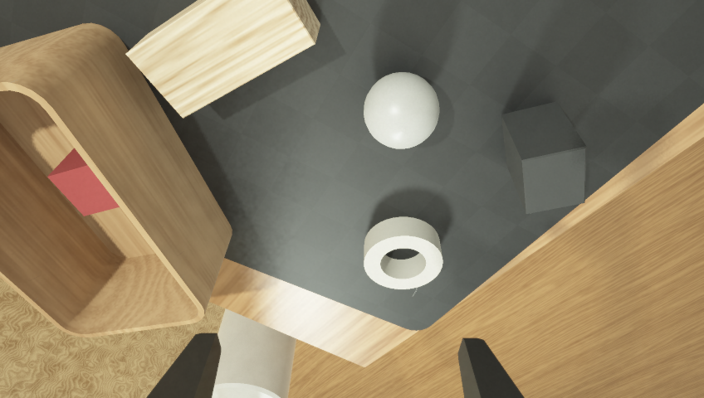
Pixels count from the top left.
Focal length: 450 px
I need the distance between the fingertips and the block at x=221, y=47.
Roughly 15.8cm.
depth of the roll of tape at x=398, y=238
Depth: 29.9cm.
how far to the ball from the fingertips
About 13.6cm straight-line.
